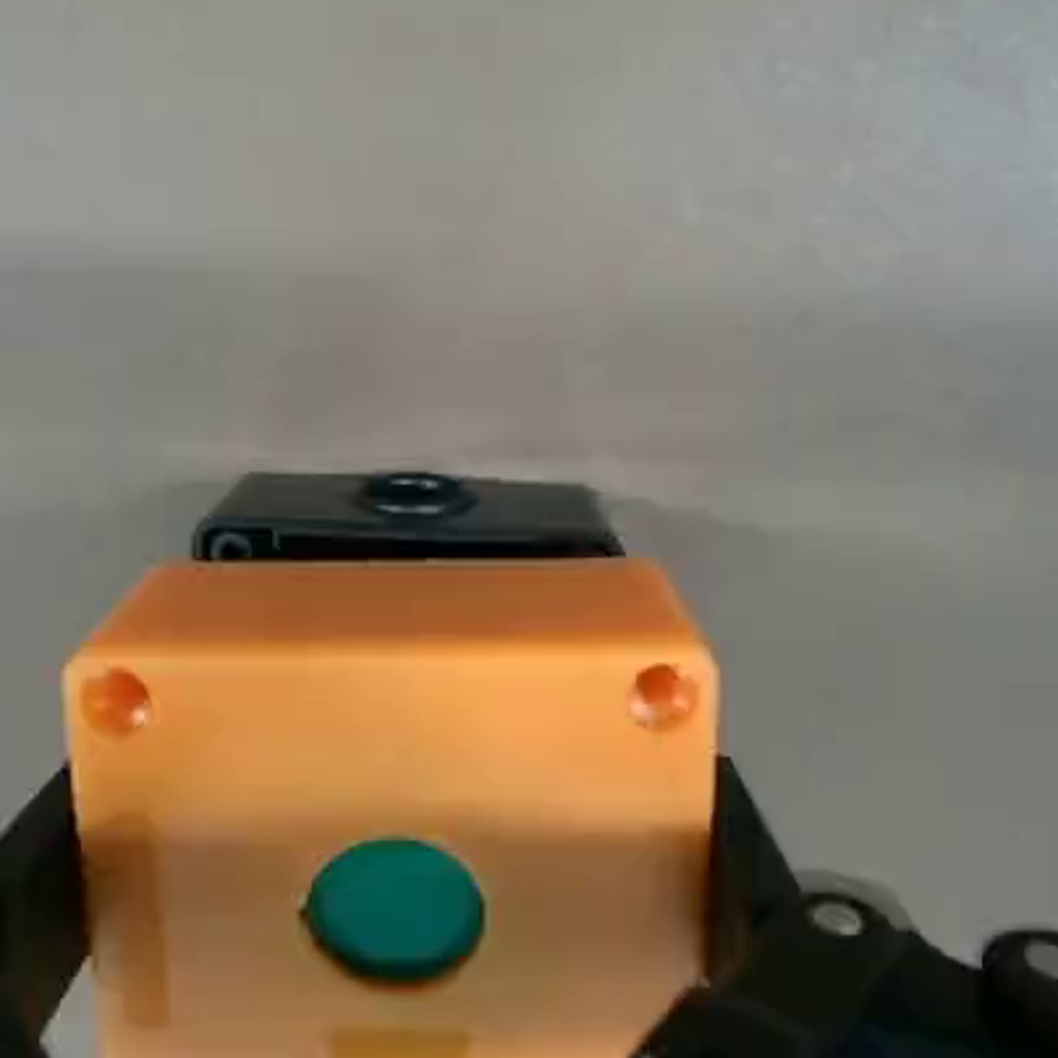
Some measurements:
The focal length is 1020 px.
**Not the length, the width: how wide is the green button at (394, 912) (inches)?**
Just about 0.8 inches.

**what's the real distance the green button at (394, 912) to the orange button box at (394, 721)
Report lengths in inches.**
The distance is about 1.0 inches.

**What distance is the green button at (394, 912) from the camera at (inches)?**
Looks like 4.7 inches.

